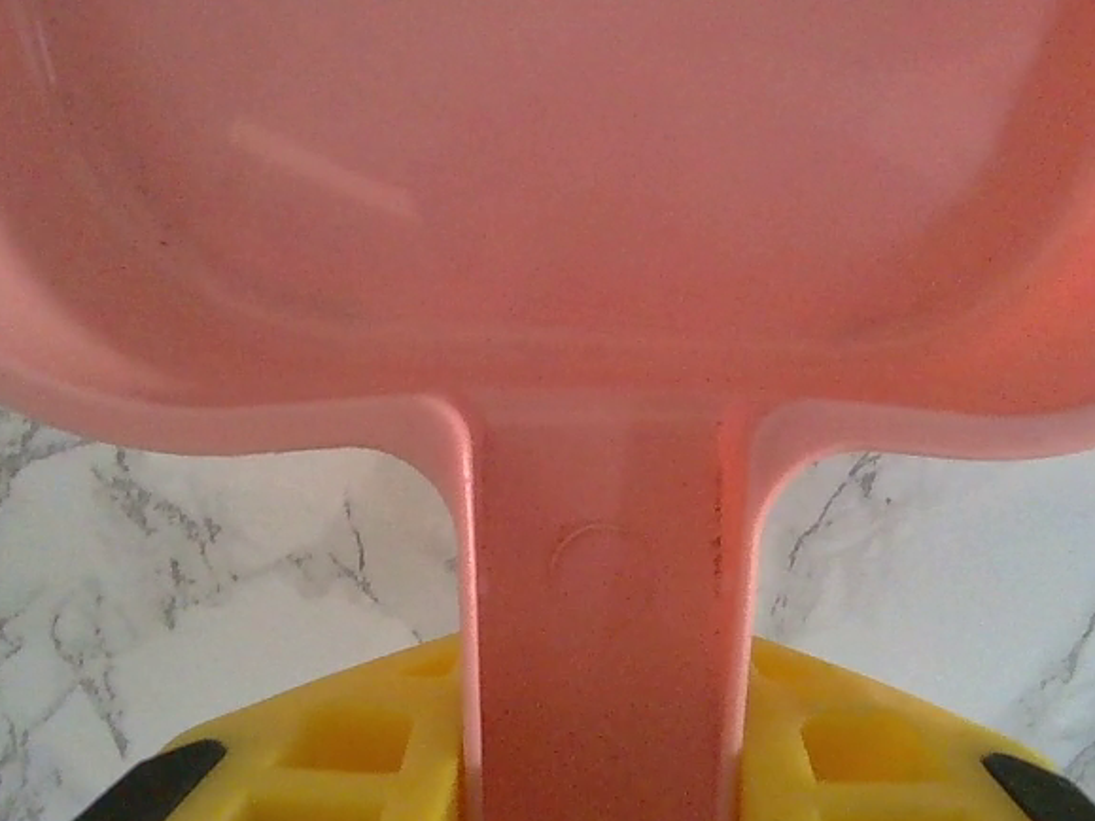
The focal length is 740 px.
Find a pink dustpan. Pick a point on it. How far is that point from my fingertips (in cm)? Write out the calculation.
Where the fingertips would meet: at (604, 672), depth ~ 9.5 cm
Pink dustpan: at (560, 218), depth ~ 9.1 cm
Forward = object depth - fingertip depth = 9.1 - 9.5 = -0.4 cm
Right of the fingertips ~ -0.5 cm
Down from the fingertips ~ -5.7 cm
Distance = sqrt(forward**2 + right**2 + down**2) = sqrt((-0.4)**2 + (-0.5)**2 + (-5.7)**2) = 5.7 cm
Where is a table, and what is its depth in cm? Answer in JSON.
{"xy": [220, 558], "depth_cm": 11.1}
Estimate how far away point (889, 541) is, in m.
0.123
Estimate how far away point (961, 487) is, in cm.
12.0
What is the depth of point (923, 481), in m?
0.119
